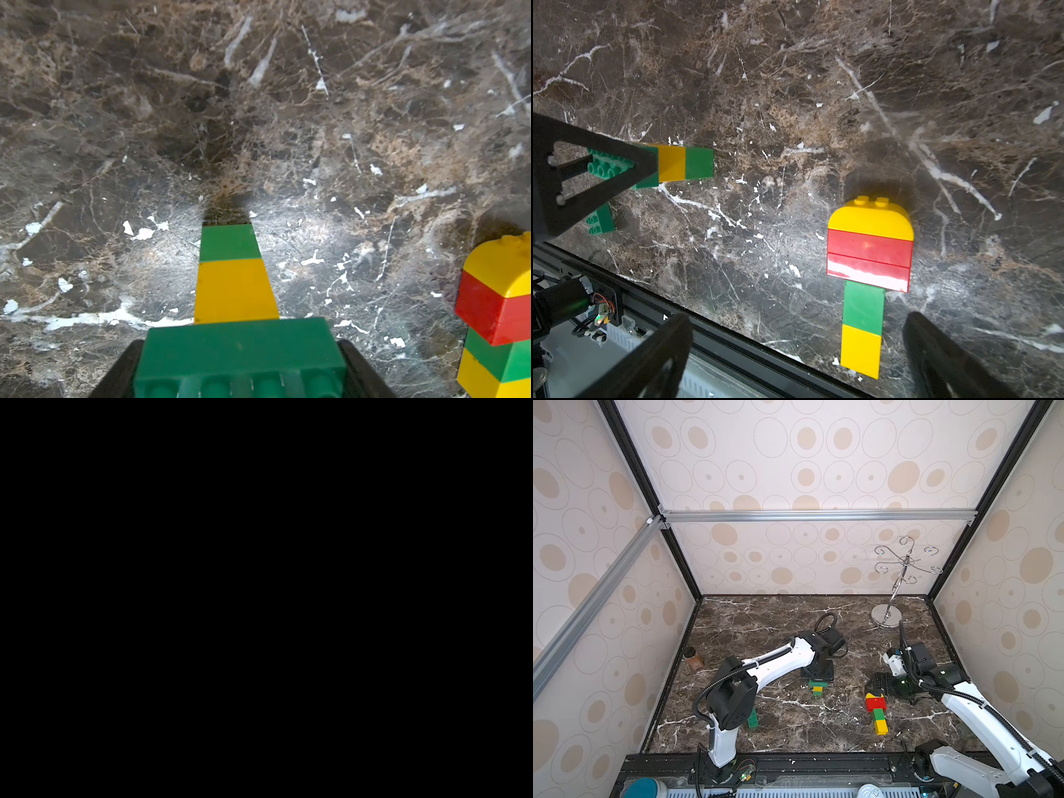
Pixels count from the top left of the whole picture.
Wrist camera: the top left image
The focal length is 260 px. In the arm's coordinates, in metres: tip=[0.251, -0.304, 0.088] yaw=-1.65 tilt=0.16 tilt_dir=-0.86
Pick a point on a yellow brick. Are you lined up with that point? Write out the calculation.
Yellow brick: pixel (233, 290)
Where the gripper would land: (238, 355)
Offset right in the image ≈ 0.000 m
Offset up in the image ≈ 0.010 m
Image right, in the arm's axes = (cos(yaw), sin(yaw)) = (cos(-1.65), sin(-1.65)) = (-0.079, -0.997)
Image up, in the arm's axes = (-sin(yaw), cos(yaw)) = (0.997, -0.079)
Move = offset right · image right + offset up · image up = 0.000 · (-0.079, -0.997) + 0.010 · (0.997, -0.079) = (0.010, -0.001) m
Target = tip + move = (0.251, -0.304) + (0.010, -0.001) = (0.261, -0.305) m
Length of the move = √(0.010² + (-0.001)²) = 0.010 m
Lined up (within 0.02 m)? 0.010 < 0.02, so yes
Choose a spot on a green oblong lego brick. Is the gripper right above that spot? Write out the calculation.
Green oblong lego brick: pixel (239, 353)
Where the gripper would land: (238, 355)
Offset right in the image ≈ -0.001 m
Offset up in the image ≈ 0.011 m
Image right, in the arm's axes = (cos(yaw), sin(yaw)) = (cos(-1.65), sin(-1.65)) = (-0.079, -0.997)
Image up, in the arm's axes = (-sin(yaw), cos(yaw)) = (0.997, -0.079)
Move = offset right · image right + offset up · image up = -0.001 · (-0.079, -0.997) + 0.011 · (0.997, -0.079) = (0.011, 0.000) m
Target = tip + move = (0.251, -0.304) + (0.011, 0.000) = (0.262, -0.304) m
Length of the move = √(0.011² + 0.000²) = 0.011 m
Lined up (within 0.02 m)? 0.011 < 0.02, so yes
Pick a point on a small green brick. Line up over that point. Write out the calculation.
Small green brick: pixel (229, 241)
Where the gripper would land: (238, 355)
Offset right in the image ≈ 0.002 m
Offset up in the image ≈ 0.012 m
Image right, in the arm's axes = (cos(yaw), sin(yaw)) = (cos(-1.65), sin(-1.65)) = (-0.079, -0.997)
Image up, in the arm's axes = (-sin(yaw), cos(yaw)) = (0.997, -0.079)
Move = offset right · image right + offset up · image up = 0.002 · (-0.079, -0.997) + 0.012 · (0.997, -0.079) = (0.012, -0.003) m
Target = tip + move = (0.251, -0.304) + (0.012, -0.003) = (0.263, -0.307) m
Length of the move = √(0.012² + (-0.003)²) = 0.012 m
Already lined up (within 0.02 m)? 0.012 < 0.02, so yes
